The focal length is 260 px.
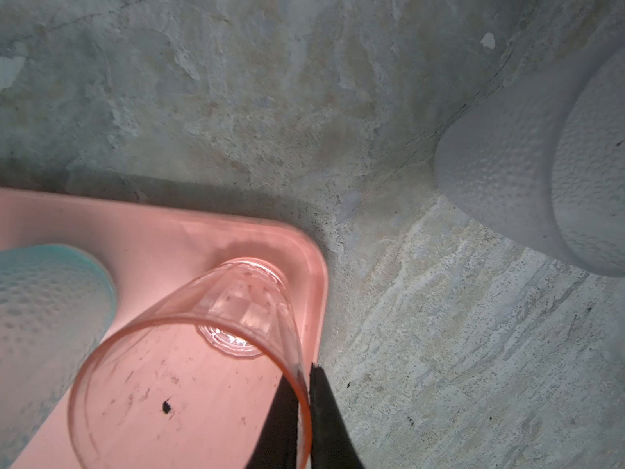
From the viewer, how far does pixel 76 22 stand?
4.54 inches

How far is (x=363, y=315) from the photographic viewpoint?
0.580 feet

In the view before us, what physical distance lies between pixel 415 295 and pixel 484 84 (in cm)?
12.4

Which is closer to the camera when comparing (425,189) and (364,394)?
(425,189)

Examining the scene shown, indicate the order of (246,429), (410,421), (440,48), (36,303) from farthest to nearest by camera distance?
(410,421) > (440,48) > (246,429) > (36,303)

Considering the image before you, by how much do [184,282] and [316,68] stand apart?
0.13 m

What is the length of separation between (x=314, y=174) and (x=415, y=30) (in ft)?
0.29

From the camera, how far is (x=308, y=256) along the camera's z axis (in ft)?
0.51

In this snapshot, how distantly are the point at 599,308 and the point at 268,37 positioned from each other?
0.29 metres

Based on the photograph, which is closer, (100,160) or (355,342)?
(100,160)

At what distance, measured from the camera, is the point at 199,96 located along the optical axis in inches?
5.17

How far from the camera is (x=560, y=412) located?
0.23 m

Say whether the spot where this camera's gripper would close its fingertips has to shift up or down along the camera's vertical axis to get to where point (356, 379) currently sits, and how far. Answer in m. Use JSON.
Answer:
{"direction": "down", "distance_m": 0.045}

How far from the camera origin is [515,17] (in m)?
0.15

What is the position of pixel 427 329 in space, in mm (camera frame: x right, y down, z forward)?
(79, 61, 188)

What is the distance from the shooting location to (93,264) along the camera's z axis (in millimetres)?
132

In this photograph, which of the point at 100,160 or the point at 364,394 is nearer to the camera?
the point at 100,160

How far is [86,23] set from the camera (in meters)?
0.12

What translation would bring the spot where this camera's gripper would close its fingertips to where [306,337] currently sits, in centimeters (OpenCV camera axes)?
(0.1, 1.0, 7.0)

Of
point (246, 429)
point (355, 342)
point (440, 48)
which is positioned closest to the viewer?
point (246, 429)

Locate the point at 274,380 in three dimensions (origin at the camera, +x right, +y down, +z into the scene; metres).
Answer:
(-0.020, 0.072, 0.138)

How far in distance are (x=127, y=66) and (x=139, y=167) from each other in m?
0.04

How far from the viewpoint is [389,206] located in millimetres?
163

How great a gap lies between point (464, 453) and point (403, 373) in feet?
0.31

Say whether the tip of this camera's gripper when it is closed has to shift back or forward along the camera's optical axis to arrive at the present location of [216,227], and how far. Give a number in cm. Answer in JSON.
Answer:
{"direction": "forward", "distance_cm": 4.9}

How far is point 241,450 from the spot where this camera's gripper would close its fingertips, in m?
0.04

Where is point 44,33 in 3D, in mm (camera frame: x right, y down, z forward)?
(-125, -87, 114)
